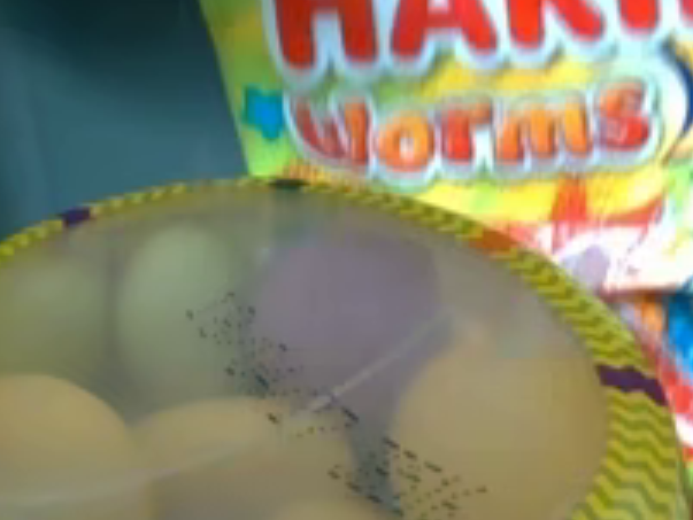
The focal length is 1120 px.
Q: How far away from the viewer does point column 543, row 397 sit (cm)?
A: 7.4
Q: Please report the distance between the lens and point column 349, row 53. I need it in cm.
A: 19.4
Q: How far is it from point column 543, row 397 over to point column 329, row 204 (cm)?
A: 2.7
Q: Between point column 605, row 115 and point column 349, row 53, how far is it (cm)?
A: 4.5
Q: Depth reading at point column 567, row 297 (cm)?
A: 8.2
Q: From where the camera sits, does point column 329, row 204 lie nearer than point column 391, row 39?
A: Yes.
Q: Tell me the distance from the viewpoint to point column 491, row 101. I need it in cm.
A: 19.7
